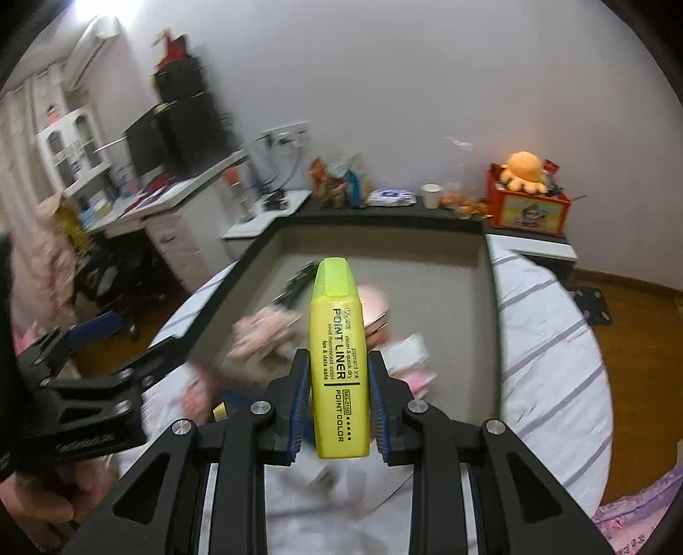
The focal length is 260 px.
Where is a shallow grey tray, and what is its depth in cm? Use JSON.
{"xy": [470, 299], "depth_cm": 26.1}
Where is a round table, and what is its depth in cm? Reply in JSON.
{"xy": [550, 363], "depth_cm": 18.5}
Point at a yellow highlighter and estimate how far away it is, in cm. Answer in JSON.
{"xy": [338, 363], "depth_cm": 10.8}
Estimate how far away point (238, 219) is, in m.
1.157
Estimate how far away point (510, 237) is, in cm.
79.9
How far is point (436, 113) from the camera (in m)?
0.805
